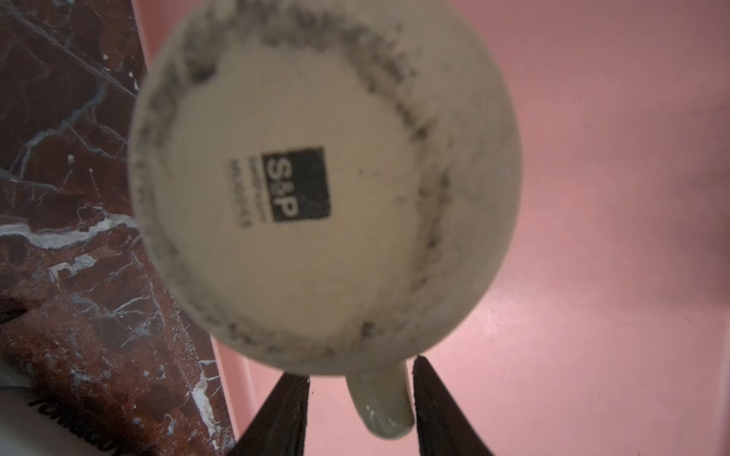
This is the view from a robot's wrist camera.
Out of pixel x=343, y=399 and pixel x=623, y=288, which is closer in?
=> pixel x=623, y=288
Is pixel x=557, y=280 more distant from the camera than 200 millimeters? Return a boolean.
=> false
how far apart pixel x=238, y=420 and pixel x=623, y=288
=> about 219 millimeters
Estimate the extra distance from the camera to pixel x=127, y=374 compared with pixel x=613, y=362.
=> about 38 millimeters
Give me the depth of pixel x=70, y=338.
=> about 170 millimeters
Please report the distance between the lens and pixel x=238, y=420.
=> about 152 millimeters
How far is pixel x=343, y=399 away from pixel x=613, y=362?
=> about 147 millimeters
Say how far pixel x=70, y=338 is from pixel x=557, y=280.
=> about 299 millimeters
